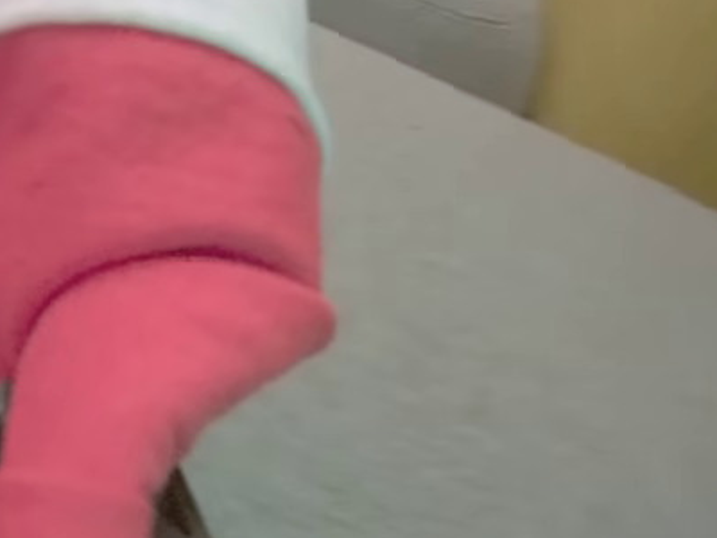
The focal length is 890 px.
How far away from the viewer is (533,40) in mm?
578

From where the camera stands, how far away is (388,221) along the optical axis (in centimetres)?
27.2

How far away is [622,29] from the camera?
0.537 metres

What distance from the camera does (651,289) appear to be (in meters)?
0.336

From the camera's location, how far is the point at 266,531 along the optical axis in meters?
0.175

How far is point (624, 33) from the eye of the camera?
0.534 meters

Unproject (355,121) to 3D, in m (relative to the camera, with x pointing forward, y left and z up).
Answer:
(0.303, 0.002, 0.047)

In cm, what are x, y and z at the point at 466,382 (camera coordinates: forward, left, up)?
(24.1, -2.5, -2.9)

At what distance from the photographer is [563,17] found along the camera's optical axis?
1.908 feet

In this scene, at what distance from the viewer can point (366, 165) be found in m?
0.287

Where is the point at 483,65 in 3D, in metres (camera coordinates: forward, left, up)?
(0.543, -0.063, 0.110)

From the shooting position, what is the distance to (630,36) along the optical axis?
1.744 feet
